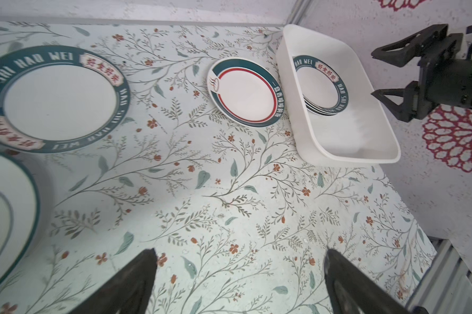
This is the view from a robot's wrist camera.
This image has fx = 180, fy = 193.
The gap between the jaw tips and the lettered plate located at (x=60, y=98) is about 353 mm.
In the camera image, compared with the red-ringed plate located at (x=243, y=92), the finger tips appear lower.
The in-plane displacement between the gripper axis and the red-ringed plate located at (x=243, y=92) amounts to 3 mm right and 30 mm up.
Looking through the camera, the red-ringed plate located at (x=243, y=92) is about 395 mm away.
